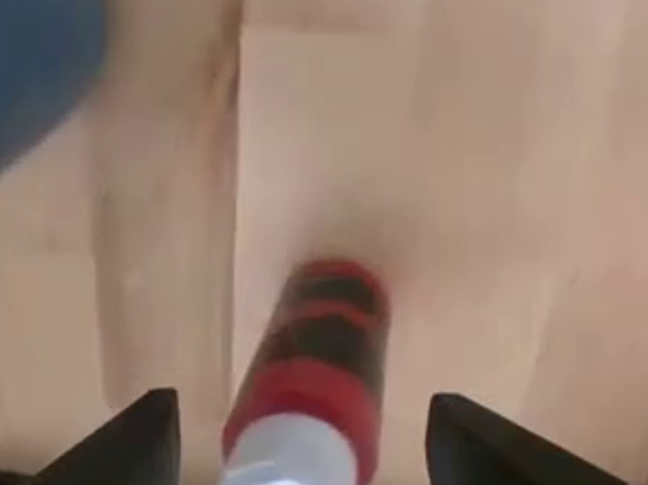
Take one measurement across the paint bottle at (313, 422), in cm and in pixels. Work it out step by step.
Real size ≈ 3.1 cm
Edges: (237, 397), (377, 444)
Size in pixels = √((377 - 237)² + (444 - 397)²) = 148 px
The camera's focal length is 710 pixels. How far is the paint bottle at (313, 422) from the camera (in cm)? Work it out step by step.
Depth = focal length · real size / size in pixels = 710 · 3.1 / 148 = 14.9 cm
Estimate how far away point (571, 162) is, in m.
0.181
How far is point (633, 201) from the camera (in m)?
0.182
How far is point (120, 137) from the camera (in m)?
0.204
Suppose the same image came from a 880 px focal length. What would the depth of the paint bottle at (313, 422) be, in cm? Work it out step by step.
Depth = focal length · real size / size in pixels = 880 · 3.1 / 148 = 18.4 cm
